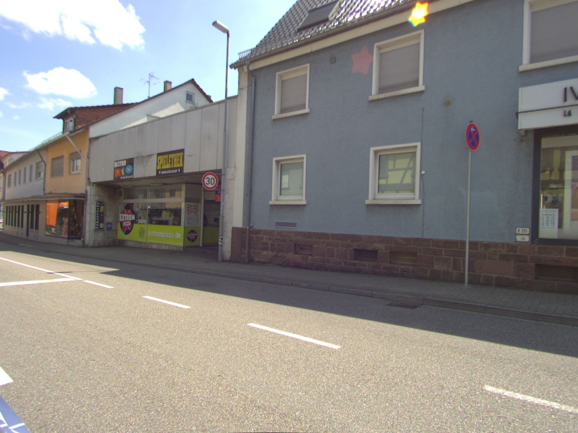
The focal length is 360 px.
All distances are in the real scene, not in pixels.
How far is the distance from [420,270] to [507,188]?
252cm

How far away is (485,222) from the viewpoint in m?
8.02

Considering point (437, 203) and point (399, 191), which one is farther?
point (399, 191)

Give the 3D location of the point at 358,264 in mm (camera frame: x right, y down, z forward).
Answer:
(1855, 1237, 9712)

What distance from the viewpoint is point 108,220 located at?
20.7m

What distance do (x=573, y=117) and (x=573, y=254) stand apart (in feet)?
8.20

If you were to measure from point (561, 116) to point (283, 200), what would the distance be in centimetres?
709

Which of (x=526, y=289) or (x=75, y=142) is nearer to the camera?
(x=526, y=289)

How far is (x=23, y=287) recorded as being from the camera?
7585 mm

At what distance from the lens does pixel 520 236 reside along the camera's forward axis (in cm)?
765

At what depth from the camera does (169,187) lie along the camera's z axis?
18.9 m

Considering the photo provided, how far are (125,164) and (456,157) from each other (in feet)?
50.2

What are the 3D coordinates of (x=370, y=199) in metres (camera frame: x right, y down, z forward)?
(2.12, -0.44, 9.54)

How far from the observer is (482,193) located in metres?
8.06

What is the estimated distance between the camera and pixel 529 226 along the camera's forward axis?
7523mm

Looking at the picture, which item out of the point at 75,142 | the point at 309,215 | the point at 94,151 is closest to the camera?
the point at 309,215

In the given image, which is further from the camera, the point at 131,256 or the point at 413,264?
the point at 131,256

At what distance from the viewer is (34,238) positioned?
26.7 meters

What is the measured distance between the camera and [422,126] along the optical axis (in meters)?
8.88

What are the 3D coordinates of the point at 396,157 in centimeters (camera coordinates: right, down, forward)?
(277, -148, 947)

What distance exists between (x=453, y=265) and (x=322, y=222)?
11.8ft

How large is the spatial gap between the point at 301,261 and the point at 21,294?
6850mm

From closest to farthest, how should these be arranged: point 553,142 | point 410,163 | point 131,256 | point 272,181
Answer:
point 553,142 < point 410,163 < point 272,181 < point 131,256
